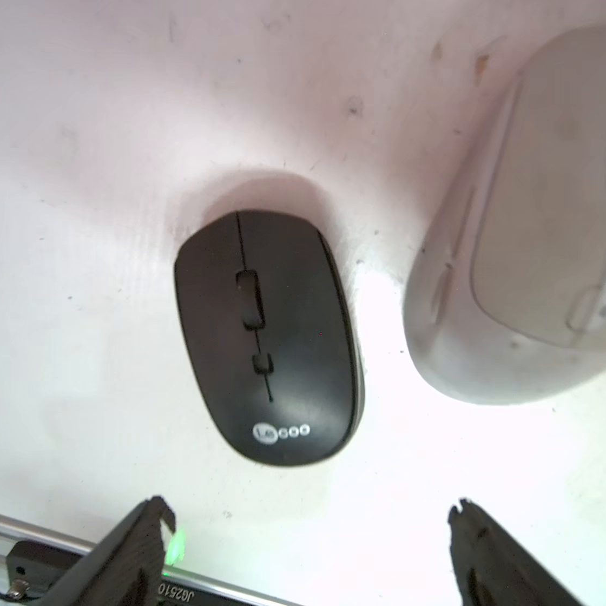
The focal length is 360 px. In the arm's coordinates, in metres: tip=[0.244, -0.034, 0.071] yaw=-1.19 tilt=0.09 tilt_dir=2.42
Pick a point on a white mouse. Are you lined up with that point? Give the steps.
White mouse: at (555, 264)
Where the gripper would land: (314, 421)
Error right in the image ~ 0.057 m
Error up in the image ~ 0.059 m
Image right, in the arm's axes = (cos(yaw), sin(yaw)) = (cos(-1.19), sin(-1.19)) = (0.372, -0.928)
Image up, in the arm's axes = (-sin(yaw), cos(yaw)) = (0.928, 0.372)
Move = error right * image right + error up * image up = 0.057 * (0.372, -0.928) + 0.059 * (0.928, 0.372) = (0.076, -0.031) m
New position = tip + move = (0.244, -0.034) + (0.076, -0.031) = (0.320, -0.065) m
Distance to move = sqrt(0.076**2 + (-0.031)**2) = 0.082 m
Lined up (within 0.02 m)? 0.082 >= 0.02, so no
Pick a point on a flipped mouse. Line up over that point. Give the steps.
Flipped mouse: at (263, 309)
Where the gripper would land: (314, 421)
Error right in the image ~ -0.016 m
Error up in the image ~ 0.038 m
Image right, in the arm's axes = (cos(yaw), sin(yaw)) = (cos(-1.19), sin(-1.19)) = (0.372, -0.928)
Image up, in the arm's axes = (-sin(yaw), cos(yaw)) = (0.928, 0.372)
Move = error right * image right + error up * image up = -0.016 * (0.372, -0.928) + 0.038 * (0.928, 0.372) = (0.029, 0.029) m
New position = tip + move = (0.244, -0.034) + (0.029, 0.029) = (0.273, -0.005) m
Distance to move = sqrt(0.029**2 + 0.029**2) = 0.041 m
Lined up already (within 0.02 m)? 0.041 >= 0.02, so no
